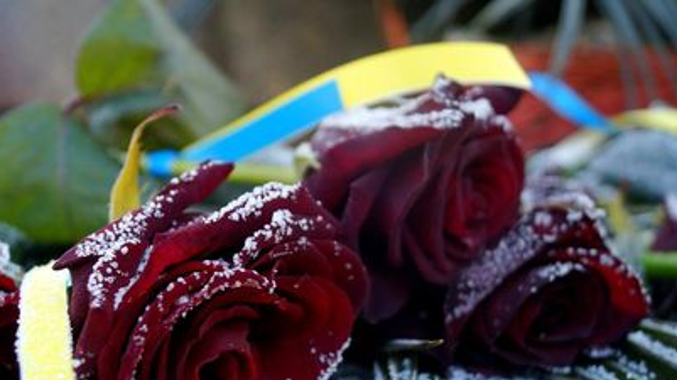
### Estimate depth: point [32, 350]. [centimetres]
26 cm.

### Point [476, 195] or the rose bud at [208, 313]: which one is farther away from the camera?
Point [476, 195] is the farther one.

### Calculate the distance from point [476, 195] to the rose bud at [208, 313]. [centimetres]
Straight line: 9 cm.

